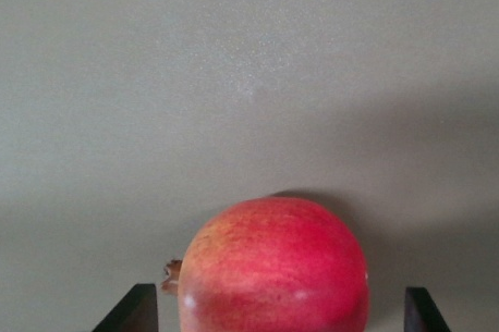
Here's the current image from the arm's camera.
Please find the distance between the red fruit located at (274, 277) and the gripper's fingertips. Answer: Roughly 23 millimetres.
